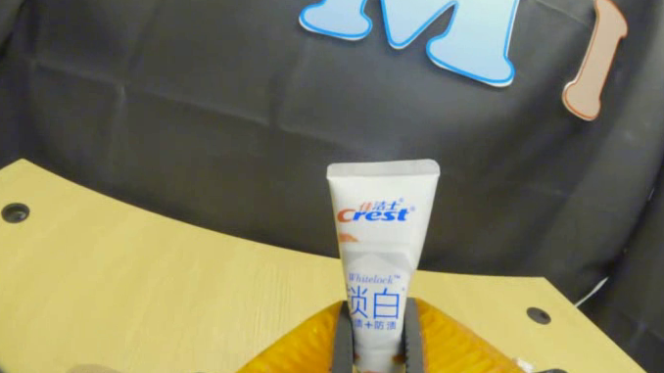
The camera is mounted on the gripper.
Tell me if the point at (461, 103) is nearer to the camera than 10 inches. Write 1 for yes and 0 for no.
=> 0
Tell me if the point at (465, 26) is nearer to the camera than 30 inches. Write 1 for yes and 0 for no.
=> 1
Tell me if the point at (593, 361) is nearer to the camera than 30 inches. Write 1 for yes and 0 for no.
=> 1
